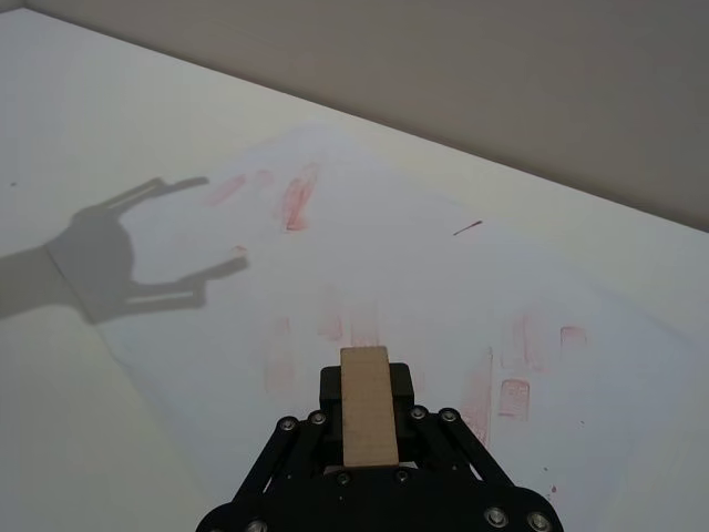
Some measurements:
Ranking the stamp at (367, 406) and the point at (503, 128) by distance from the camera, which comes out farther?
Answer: the point at (503, 128)
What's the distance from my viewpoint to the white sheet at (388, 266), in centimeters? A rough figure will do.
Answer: 25 centimeters
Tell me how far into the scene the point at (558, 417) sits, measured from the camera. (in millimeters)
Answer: 195 millimeters
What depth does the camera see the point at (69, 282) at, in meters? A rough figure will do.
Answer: 0.24 meters
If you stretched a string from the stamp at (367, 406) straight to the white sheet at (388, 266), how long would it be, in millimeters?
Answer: 119 millimeters
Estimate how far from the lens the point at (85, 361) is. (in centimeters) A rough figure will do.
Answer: 21 centimeters
